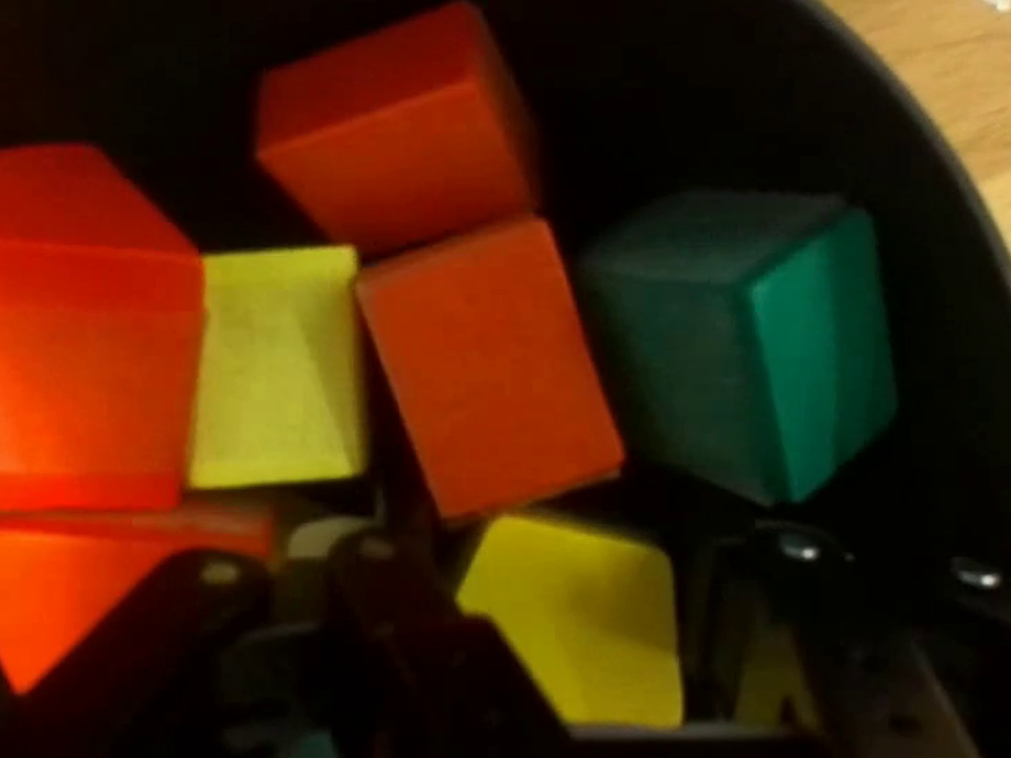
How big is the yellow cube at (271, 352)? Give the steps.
Real span ≈ 3.3 cm
Opposite edges: (266, 252), (279, 483)
Apparent span = √((279 − 266)² + (483 − 252)²) = 231 px
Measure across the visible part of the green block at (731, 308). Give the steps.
Real span ≈ 4.3 cm
Opposite edges: (716, 192), (758, 501)
Apparent span = √((758 − 716)² + (501 − 192)²) = 312 px
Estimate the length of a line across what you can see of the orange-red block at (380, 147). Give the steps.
Real span ≈ 3.5 cm
Opposite edges: (281, 184), (520, 96)
Apparent span = √((520 − 281)² + (184 − 96)²) = 255 px
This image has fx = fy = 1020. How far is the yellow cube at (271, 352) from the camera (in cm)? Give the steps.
Depth = focal length × real span ÷ apparent span = 1020 × 3.3 ÷ 231 = 14.6 cm
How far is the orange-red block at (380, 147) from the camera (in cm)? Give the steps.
Depth = focal length × real span ÷ apparent span = 1020 × 3.5 ÷ 255 = 14.0 cm
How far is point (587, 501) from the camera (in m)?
0.158
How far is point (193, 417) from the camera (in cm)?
14.4
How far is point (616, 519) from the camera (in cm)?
15.7
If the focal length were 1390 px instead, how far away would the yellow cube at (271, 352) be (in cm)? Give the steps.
Depth = focal length × real span ÷ apparent span = 1390 × 3.3 ÷ 231 = 19.9 cm
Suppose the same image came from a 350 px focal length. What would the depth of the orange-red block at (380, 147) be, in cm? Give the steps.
Depth = focal length × real span ÷ apparent span = 350 × 3.5 ÷ 255 = 4.8 cm
